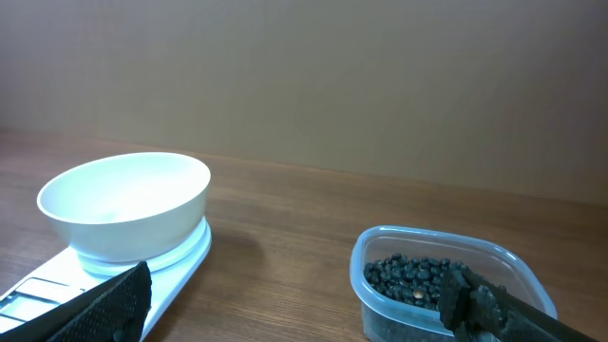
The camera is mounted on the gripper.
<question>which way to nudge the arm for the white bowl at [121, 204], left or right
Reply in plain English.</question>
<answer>For alignment with the white bowl at [121, 204], the direction of travel is left.</answer>
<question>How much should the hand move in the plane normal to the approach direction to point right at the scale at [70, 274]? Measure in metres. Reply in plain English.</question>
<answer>Aligning the claw with the scale at [70, 274] in gripper coordinates takes 0.238 m left and 0.156 m down.</answer>
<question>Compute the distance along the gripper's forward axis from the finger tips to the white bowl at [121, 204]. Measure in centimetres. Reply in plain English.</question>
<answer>Moving straight along its axis, the tool tip reaches the level of the white bowl at [121, 204] after 26.4 cm.</answer>
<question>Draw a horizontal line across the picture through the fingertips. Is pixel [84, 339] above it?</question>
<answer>No.</answer>
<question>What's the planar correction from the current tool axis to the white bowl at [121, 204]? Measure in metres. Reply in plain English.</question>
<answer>The in-plane displacement from the gripper axis to the white bowl at [121, 204] amounts to 0.231 m left and 0.131 m down.</answer>
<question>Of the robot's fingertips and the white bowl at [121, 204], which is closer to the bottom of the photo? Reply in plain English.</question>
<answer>The robot's fingertips are closer to the bottom edge than the white bowl at [121, 204].</answer>
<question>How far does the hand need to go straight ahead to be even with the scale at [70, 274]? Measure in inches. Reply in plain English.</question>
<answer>Depth-wise, along the approach, the scale at [70, 274] lies in front of the fingers by 6.6 in.</answer>
